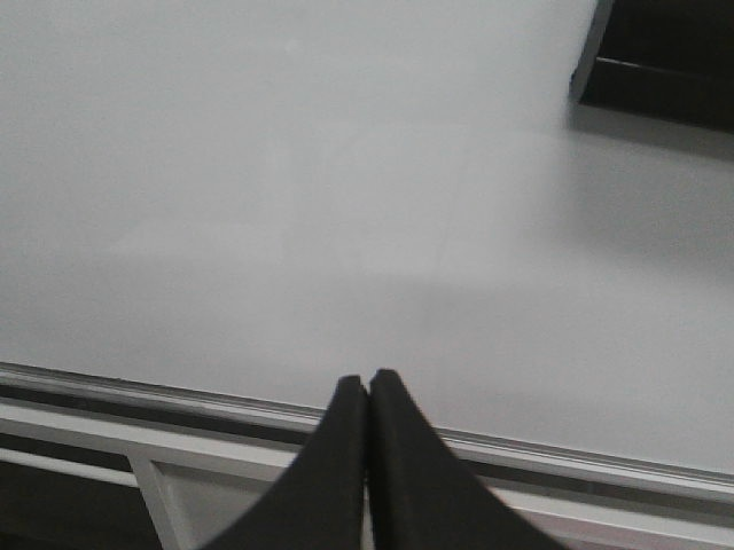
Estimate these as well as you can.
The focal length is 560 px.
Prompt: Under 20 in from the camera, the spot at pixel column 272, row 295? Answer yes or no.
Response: yes

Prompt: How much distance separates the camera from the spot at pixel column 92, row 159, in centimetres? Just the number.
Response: 30.2

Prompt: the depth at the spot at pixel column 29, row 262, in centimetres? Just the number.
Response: 35.3

